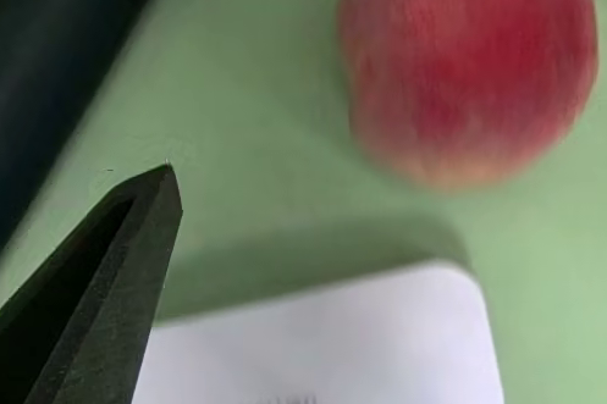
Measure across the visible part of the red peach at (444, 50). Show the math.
True span ≈ 6.1 cm
Opposite edges: (346, 63), (595, 32)
Span in pixels = √((595 − 346)² + (63 − 32)²) = 251 px
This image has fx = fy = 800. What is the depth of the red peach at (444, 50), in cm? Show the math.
Distance from the camera = focal length × true span ÷ span in pixels = 800 × 6.1 ÷ 251 = 19.4 cm
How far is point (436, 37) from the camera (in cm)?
17.9
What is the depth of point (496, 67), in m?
0.185
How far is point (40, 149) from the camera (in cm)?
21.3
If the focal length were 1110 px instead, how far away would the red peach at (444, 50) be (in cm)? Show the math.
Distance from the camera = focal length × true span ÷ span in pixels = 1110 × 6.1 ÷ 251 = 27.0 cm
